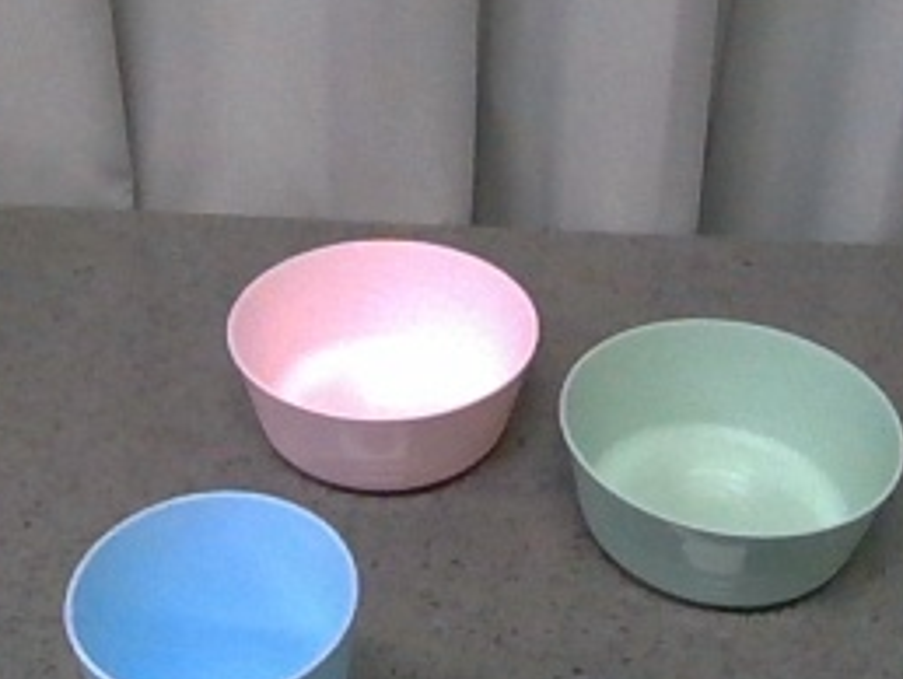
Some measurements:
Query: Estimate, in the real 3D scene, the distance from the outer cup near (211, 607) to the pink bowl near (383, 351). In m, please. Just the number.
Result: 0.192
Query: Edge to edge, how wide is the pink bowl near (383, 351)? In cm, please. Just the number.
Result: 11.2
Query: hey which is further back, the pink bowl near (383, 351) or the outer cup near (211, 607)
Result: pink bowl
